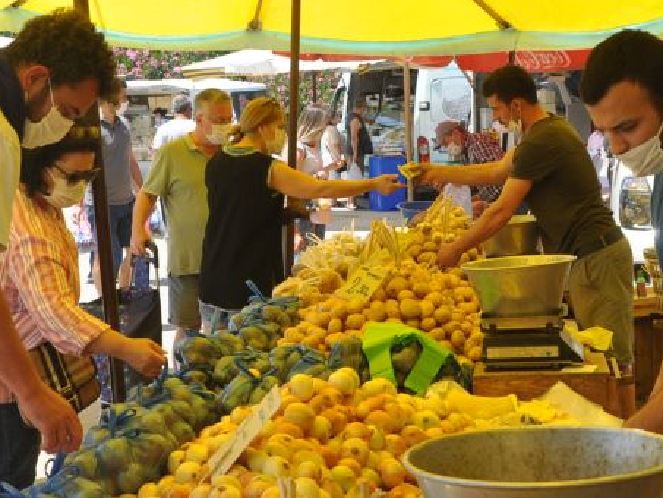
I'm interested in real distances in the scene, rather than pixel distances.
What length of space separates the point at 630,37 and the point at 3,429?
2421 mm

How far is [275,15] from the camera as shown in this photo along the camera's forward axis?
9097mm

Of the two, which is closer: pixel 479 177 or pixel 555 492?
pixel 555 492

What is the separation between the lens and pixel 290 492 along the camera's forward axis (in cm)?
222

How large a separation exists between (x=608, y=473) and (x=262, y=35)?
7.30m

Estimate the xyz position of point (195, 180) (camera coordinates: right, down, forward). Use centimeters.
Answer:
(-80, -40, 752)

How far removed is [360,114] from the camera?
2287cm

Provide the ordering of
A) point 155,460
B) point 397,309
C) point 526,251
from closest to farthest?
point 155,460, point 397,309, point 526,251

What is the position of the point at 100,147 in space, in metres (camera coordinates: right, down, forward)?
(-0.75, -0.33, 4.18)

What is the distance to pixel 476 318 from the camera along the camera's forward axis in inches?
206

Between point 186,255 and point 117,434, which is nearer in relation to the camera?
point 117,434

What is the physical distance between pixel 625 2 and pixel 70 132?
17.0ft

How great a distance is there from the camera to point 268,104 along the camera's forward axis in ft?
21.9

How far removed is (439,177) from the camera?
22.6ft

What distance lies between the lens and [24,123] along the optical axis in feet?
10.8

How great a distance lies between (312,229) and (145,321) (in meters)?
10.7

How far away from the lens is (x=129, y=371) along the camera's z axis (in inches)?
258

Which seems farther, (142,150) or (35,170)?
(142,150)

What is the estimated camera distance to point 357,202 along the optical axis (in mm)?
23404

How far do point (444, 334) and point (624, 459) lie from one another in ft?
9.62

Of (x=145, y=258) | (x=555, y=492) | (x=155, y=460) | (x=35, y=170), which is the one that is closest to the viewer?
(x=555, y=492)

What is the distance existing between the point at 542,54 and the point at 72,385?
490 inches

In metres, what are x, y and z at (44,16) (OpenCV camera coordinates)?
(-0.76, -0.61, 3.39)
